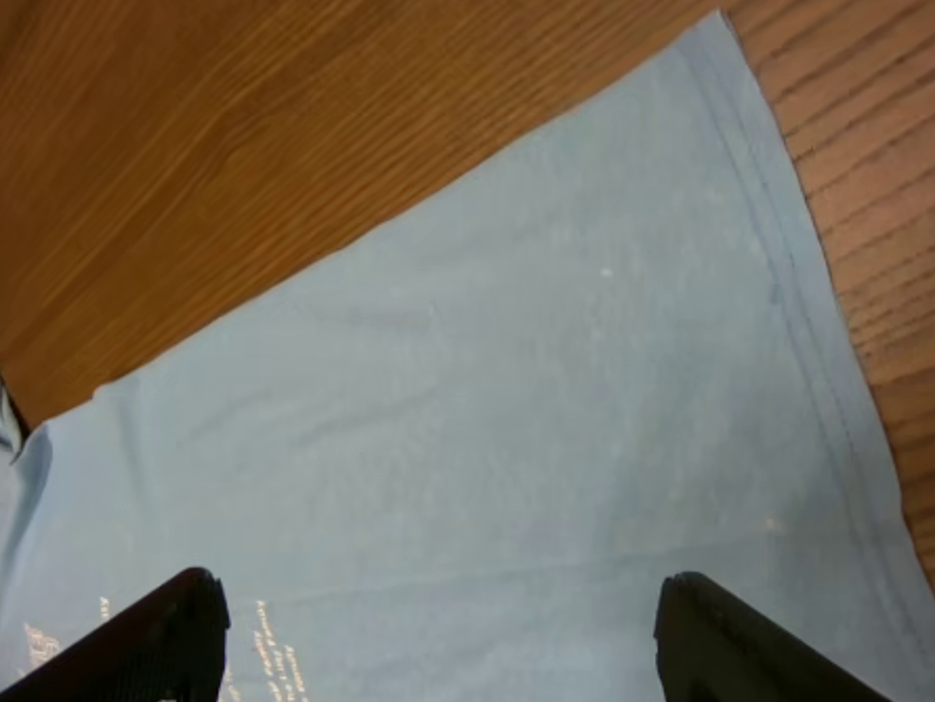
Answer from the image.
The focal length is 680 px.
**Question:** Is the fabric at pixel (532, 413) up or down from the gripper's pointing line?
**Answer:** Down

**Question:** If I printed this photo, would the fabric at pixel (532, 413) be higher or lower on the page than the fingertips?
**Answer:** Higher

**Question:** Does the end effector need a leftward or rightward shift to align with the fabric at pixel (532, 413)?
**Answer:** Right

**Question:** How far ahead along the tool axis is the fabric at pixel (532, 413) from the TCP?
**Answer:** Around 14.5 cm

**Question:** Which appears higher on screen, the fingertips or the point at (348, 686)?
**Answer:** The fingertips

